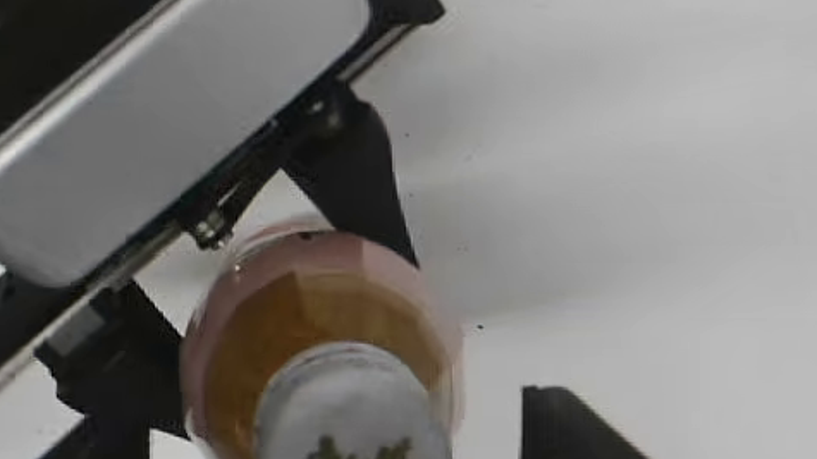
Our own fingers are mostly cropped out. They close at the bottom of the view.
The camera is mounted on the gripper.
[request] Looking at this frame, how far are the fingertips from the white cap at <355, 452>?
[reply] 21 millimetres
